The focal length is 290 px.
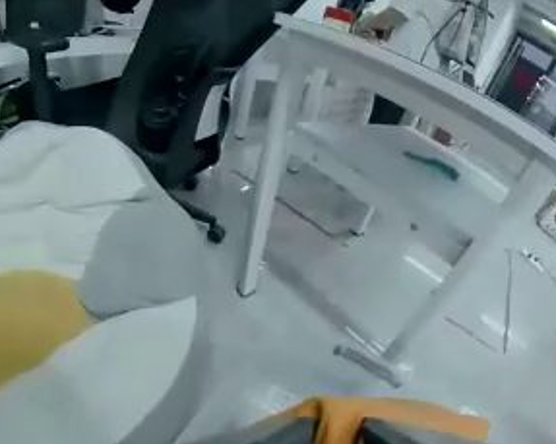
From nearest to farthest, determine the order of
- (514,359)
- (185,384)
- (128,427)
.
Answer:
(128,427)
(185,384)
(514,359)

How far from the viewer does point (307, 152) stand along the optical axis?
64.1 centimetres

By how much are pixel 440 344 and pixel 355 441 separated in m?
1.120

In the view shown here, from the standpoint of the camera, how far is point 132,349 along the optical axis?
1.619 ft

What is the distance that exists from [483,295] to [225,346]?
1325mm

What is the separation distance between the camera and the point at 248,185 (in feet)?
5.194

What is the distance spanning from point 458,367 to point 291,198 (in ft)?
3.706

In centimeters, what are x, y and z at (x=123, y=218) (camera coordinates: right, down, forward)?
(-33.6, -1.6, 62.7)

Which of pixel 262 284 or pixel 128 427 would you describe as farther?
pixel 262 284

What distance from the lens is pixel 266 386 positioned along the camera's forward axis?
2.393 feet

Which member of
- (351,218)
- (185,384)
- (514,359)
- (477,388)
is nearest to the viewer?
(185,384)

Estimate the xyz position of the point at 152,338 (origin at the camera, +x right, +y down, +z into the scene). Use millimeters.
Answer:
(-243, 208, 516)

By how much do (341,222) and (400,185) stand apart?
940 mm

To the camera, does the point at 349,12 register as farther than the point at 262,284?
Yes

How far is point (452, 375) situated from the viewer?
840mm

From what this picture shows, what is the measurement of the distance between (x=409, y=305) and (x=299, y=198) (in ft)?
2.631

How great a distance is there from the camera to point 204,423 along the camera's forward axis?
0.621m

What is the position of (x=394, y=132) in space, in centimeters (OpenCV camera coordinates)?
(35.6, -29.3, 87.9)

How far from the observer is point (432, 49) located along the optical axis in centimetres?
126.3

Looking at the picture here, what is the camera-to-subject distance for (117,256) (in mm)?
591

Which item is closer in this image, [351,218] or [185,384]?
[185,384]

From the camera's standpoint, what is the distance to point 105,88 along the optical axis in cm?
102.5

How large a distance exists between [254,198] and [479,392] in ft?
3.401
